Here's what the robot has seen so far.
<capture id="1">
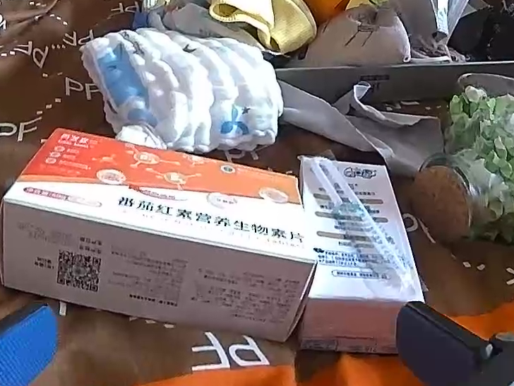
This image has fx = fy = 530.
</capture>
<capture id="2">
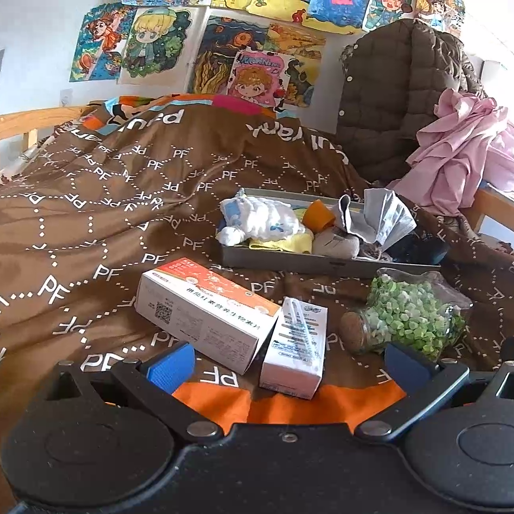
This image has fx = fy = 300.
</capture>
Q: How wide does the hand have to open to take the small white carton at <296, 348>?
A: 53mm
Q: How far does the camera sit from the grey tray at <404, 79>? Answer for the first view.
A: 390mm
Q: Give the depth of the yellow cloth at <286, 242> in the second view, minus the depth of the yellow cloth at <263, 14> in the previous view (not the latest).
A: 57mm
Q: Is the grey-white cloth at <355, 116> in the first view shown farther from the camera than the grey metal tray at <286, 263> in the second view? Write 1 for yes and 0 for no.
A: 0
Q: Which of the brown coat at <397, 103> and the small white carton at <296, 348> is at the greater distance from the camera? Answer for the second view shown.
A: the brown coat
